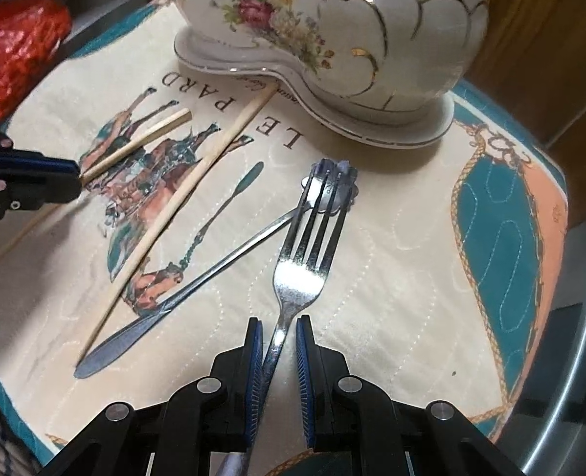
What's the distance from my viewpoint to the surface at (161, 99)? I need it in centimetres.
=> 16.9 centimeters
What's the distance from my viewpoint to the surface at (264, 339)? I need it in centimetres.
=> 12.4 centimeters
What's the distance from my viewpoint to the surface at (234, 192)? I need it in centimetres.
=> 14.8 centimeters
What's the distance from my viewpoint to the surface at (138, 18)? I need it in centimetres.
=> 20.6 centimeters
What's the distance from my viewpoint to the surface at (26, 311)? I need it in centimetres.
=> 11.7 centimeters
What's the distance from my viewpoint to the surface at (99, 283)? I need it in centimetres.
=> 12.7 centimeters
